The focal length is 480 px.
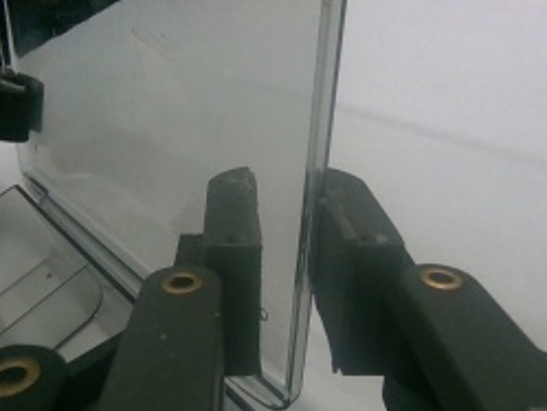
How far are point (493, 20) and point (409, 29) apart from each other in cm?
5.1

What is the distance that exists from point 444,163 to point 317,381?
121mm

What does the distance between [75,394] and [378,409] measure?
11.7cm

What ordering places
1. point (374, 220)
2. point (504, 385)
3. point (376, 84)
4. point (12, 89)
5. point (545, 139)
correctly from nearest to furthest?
point (504, 385) → point (374, 220) → point (12, 89) → point (545, 139) → point (376, 84)

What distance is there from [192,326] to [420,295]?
0.033m

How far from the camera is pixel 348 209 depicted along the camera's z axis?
0.089 metres

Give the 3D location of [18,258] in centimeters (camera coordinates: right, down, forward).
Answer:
(-12.8, 2.6, 23.1)

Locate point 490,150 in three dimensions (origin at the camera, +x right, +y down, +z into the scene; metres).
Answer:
(0.100, -0.025, 0.226)

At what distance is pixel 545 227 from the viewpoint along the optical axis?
188mm

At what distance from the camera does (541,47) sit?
277mm

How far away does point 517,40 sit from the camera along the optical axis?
11.36 inches

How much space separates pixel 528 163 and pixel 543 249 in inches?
1.96

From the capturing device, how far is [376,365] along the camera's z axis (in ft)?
0.267

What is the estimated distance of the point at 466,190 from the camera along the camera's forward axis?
21.2 cm

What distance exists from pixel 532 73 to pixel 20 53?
0.258 m

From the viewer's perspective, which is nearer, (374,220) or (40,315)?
(374,220)

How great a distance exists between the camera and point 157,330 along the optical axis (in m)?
0.061

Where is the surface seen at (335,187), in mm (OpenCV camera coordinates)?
(12, -3, 97)

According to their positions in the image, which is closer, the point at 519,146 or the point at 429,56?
the point at 519,146

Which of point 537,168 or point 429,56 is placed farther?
point 429,56

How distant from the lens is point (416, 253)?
0.193 m

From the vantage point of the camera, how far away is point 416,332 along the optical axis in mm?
66

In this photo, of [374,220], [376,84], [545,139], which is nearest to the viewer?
[374,220]
